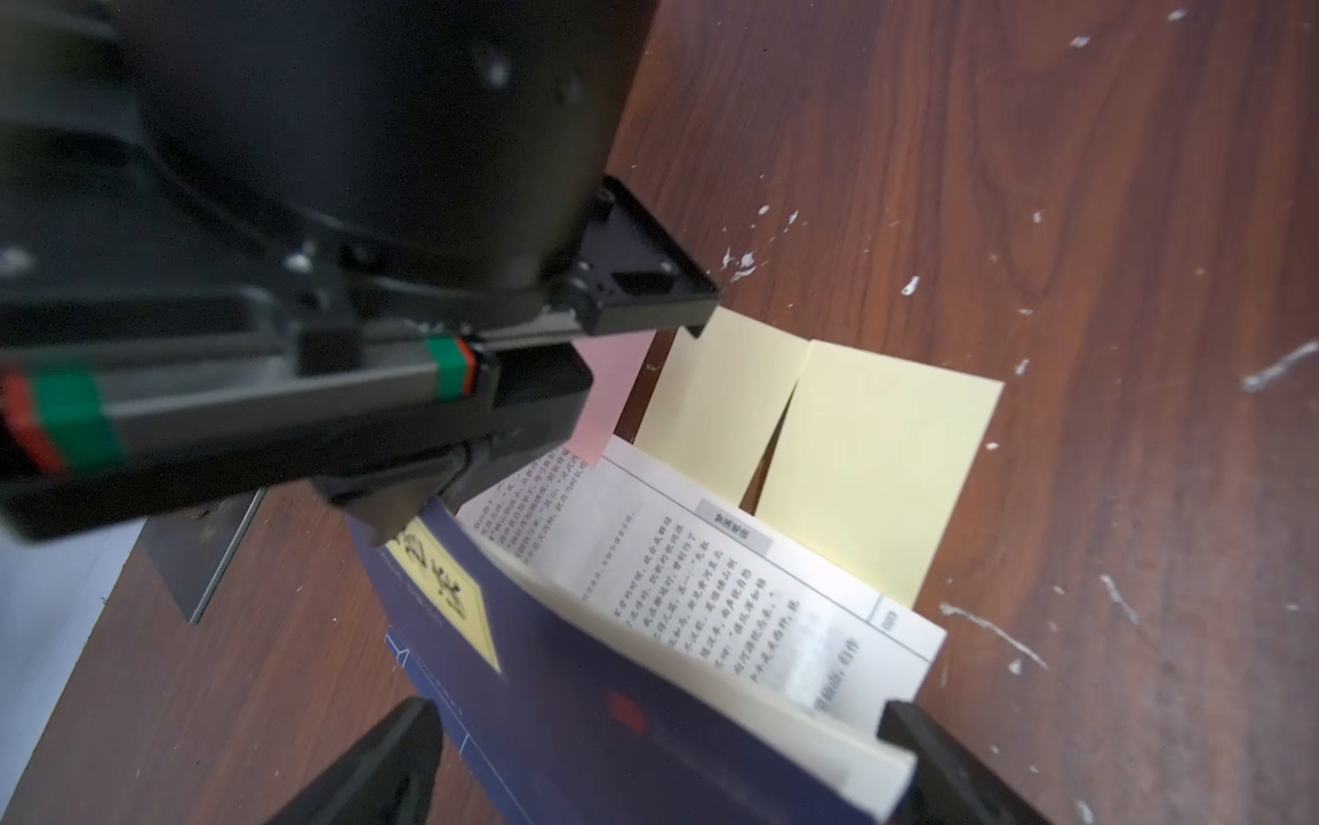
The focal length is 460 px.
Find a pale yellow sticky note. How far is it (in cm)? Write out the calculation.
Location: (886, 422)
Endpoints: (835, 562), (908, 361)
Apparent span = √((908 - 835)² + (562 - 361)²) = 214 px
True span ≈ 6.8 cm
Depth = focal length · true span / apparent span = 460 · 6.8 / 214 = 14.6 cm
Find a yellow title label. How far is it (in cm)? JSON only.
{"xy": [451, 588], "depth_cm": 11.0}
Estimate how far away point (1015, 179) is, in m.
0.158
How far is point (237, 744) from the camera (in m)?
0.250
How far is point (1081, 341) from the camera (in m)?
0.136
